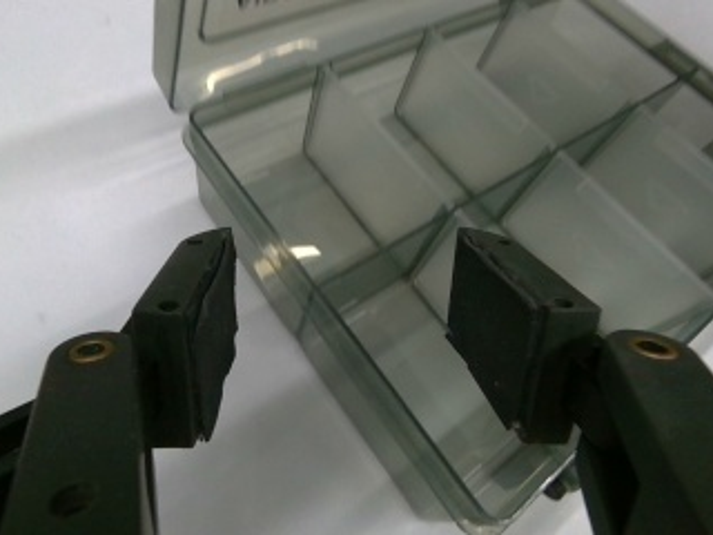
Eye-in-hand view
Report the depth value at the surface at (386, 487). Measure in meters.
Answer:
0.139 m.
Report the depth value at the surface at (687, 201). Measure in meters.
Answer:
0.185 m.
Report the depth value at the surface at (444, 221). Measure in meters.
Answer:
0.140 m.
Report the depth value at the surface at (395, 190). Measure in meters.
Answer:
0.155 m.
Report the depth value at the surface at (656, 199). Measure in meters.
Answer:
0.192 m.
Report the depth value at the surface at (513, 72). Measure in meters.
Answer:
0.211 m.
